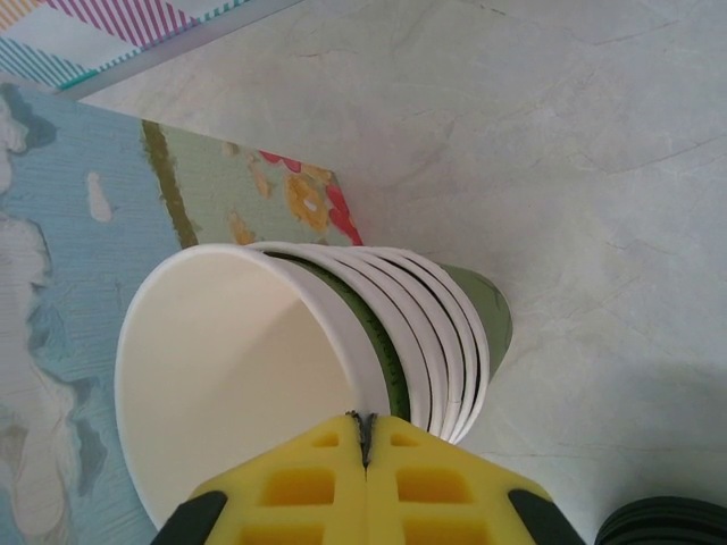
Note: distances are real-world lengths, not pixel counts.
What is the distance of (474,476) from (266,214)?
0.196 m

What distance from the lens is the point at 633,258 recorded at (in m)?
0.229

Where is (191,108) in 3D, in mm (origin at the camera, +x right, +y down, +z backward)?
(-151, -150, -401)

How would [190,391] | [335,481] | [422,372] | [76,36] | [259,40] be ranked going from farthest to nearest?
[76,36] → [259,40] → [190,391] → [422,372] → [335,481]

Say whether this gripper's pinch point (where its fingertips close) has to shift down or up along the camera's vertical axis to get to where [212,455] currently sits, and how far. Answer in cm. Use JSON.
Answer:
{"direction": "down", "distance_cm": 2.5}

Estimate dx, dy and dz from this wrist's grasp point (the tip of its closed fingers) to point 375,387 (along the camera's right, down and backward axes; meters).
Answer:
(0.002, -0.010, -0.005)

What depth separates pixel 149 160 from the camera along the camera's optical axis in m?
0.192

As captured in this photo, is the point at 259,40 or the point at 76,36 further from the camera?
the point at 76,36

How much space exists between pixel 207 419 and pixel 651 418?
21.7 centimetres

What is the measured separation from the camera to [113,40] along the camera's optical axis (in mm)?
439

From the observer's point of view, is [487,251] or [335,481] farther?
[487,251]

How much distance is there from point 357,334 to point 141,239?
0.112m

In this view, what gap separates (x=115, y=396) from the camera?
0.447 ft

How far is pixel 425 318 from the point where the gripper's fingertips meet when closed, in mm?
51

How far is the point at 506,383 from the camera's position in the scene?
264mm

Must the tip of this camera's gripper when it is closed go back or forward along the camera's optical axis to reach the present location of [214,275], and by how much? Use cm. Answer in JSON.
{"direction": "forward", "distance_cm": 3.8}

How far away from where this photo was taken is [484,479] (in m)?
0.065

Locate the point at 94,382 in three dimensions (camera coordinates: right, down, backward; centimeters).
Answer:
(-8.0, 3.3, -13.4)

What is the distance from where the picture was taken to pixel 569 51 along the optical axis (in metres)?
0.241

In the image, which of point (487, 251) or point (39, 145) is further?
point (487, 251)

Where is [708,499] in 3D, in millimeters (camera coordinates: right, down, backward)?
(171, 110, -216)

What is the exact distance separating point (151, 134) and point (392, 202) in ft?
0.505

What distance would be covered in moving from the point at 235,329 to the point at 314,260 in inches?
1.83

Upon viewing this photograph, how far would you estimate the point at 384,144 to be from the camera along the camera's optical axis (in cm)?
30.1

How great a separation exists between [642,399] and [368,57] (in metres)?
0.267

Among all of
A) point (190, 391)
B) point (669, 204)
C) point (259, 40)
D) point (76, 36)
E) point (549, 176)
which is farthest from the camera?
point (76, 36)

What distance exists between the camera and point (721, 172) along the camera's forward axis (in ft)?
0.687
